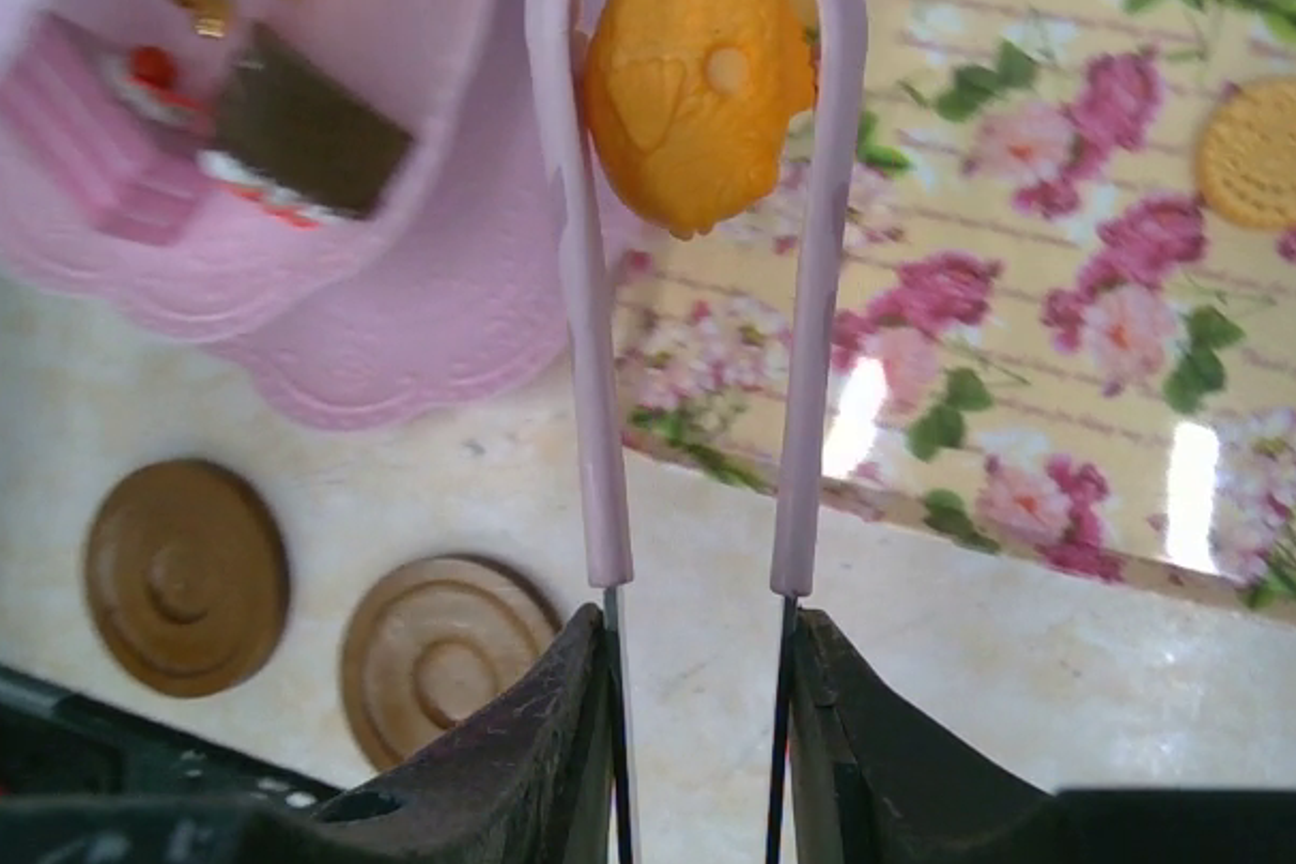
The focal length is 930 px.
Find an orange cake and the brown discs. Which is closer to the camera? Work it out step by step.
Orange cake: at (698, 71), depth ≈ 12.5 cm
Brown discs: at (187, 576), depth ≈ 42.3 cm
Compare the depths: 12.5 < 42.3
Closer: orange cake
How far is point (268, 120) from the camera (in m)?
0.246
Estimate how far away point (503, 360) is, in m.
0.365
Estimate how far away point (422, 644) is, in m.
0.394
